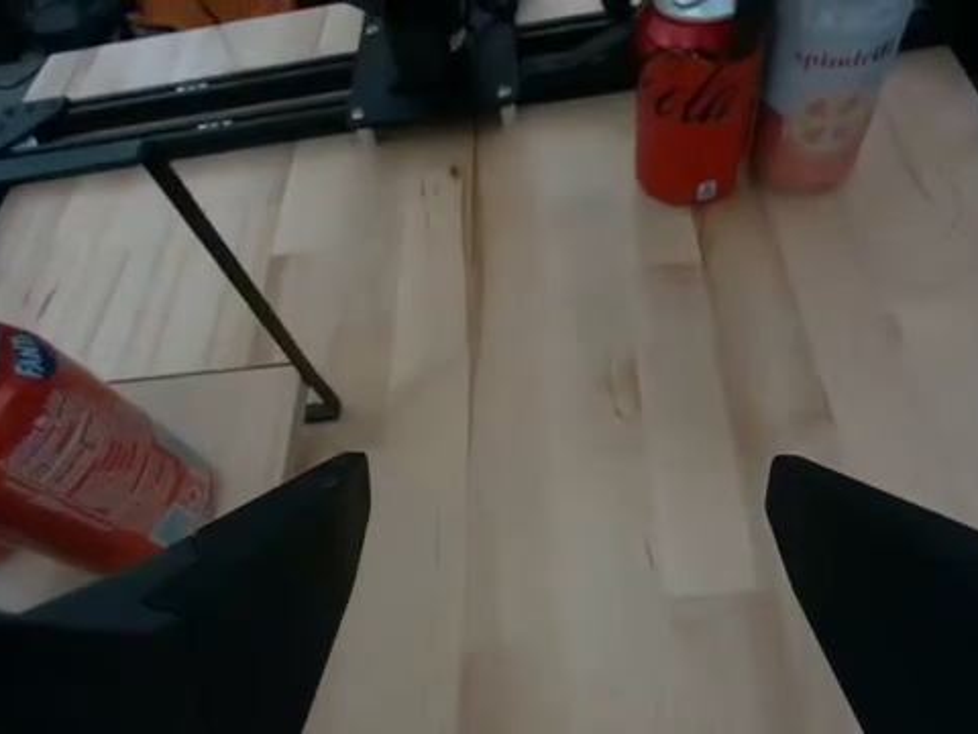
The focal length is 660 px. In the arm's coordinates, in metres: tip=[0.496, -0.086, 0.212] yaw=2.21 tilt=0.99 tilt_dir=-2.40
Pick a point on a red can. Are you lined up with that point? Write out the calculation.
Red can: pixel (11, 451)
Spot straight below the gripper: (618, 710)
Offset right in the picture ~ -0.178 m
Offset up in the picture ~ 0.052 m
Picture right, in the arm's axes = (cos(yaw), sin(yaw)) = (cos(2.21), sin(2.21)) = (-0.597, 0.803)
Picture up, in the arm's axes = (-sin(yaw), cos(yaw)) = (-0.803, -0.597)
Move = offset right * picture right + offset up * picture up = -0.178 * (-0.597, 0.803) + 0.052 * (-0.803, -0.597) = (0.065, -0.174) m
New position = tip + move = (0.496, -0.086) + (0.065, -0.174) = (0.561, -0.260) m
Distance to move = sqrt(0.065**2 + (-0.174)**2) = 0.186 m
Lined up (within 0.02 m)? 0.186 >= 0.02, so no
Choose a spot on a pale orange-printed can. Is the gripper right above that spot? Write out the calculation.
Pale orange-printed can: pixel (840, 33)
Spot straight below the gripper: (618, 710)
Offset right in the picture ~ 0.135 m
Offset up in the picture ~ 0.267 m
Picture right, in the arm's axes = (cos(yaw), sin(yaw)) = (cos(2.21), sin(2.21)) = (-0.597, 0.803)
Picture up, in the arm's axes = (-sin(yaw), cos(yaw)) = (-0.803, -0.597)
Move = offset right * picture right + offset up * picture up = 0.135 * (-0.597, 0.803) + 0.267 * (-0.803, -0.597) = (-0.295, -0.051) m
New position = tip + move = (0.496, -0.086) + (-0.295, -0.051) = (0.201, -0.137) m
Distance to move = sqrt((-0.295)**2 + (-0.051)**2) = 0.299 m
Lined up (within 0.02 m)? 0.299 >= 0.02, so no
